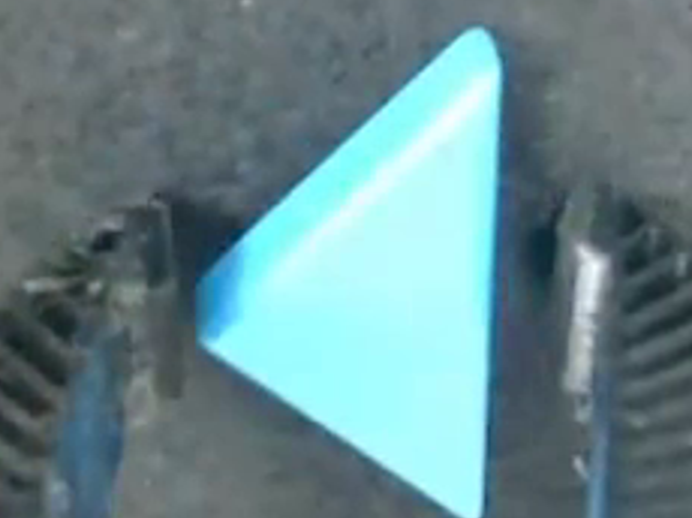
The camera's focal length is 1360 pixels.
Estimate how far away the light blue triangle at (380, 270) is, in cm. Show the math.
Actual size ≈ 2.5 cm
Edges: (213, 263), (493, 276)
Apparent size = √((493 - 213)² + (276 - 263)²) = 280 px
Distance from the camera = focal length × actual size / apparent size = 1360 × 2.5 / 280 = 12.1 cm
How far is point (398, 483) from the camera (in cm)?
13.5
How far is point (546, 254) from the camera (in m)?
0.12
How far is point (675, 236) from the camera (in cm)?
11.4
